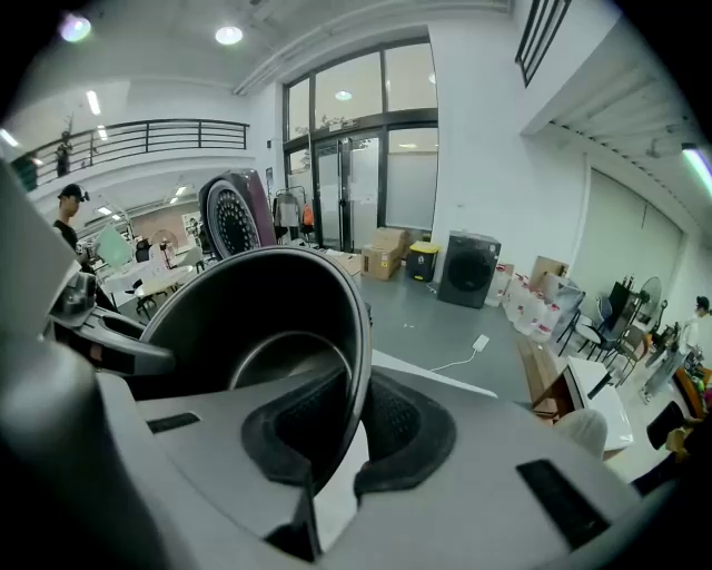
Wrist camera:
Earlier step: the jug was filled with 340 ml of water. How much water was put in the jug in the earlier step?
The jug was filled with 340 ml of water.
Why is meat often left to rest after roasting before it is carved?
Resting helps the meat keep more of its juices when it is cut.
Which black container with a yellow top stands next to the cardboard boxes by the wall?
A black bin
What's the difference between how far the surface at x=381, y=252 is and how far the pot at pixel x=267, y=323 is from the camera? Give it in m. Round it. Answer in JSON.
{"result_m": 2.2}
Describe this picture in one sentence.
A wide-angle view from a gripper shows a dark open container at its jaws, in a bright, white-walled room with glass doors, boxes, a front-loading machine and a few people in the background.
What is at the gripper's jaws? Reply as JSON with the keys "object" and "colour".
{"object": "open cylindrical container", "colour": "dark grey"}
